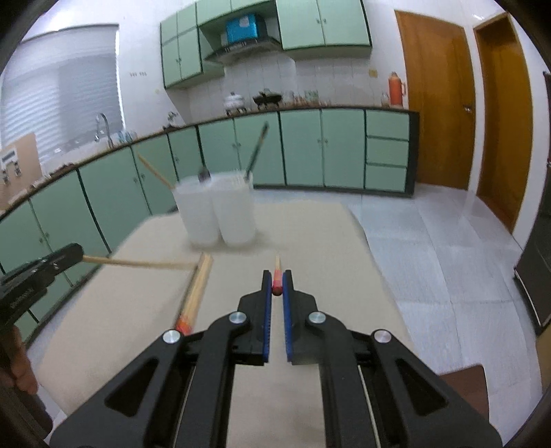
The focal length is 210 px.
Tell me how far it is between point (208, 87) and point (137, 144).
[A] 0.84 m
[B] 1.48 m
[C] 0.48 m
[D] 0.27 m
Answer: B
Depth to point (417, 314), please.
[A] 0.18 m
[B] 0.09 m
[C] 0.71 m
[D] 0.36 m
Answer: C
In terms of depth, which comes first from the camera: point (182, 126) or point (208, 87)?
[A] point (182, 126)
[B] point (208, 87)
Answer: A
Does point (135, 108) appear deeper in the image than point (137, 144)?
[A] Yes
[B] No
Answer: A
